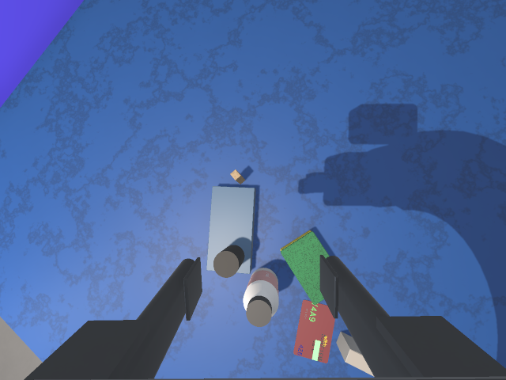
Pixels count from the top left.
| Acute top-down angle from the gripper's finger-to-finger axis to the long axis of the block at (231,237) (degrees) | 85 |
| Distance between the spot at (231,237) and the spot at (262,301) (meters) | 0.12 |
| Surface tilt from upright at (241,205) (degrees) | 90 |
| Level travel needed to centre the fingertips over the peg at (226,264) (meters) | 0.07 |
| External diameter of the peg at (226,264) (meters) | 0.04 |
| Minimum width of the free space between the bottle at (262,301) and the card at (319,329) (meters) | 0.04 |
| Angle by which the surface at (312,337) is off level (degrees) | 0 |
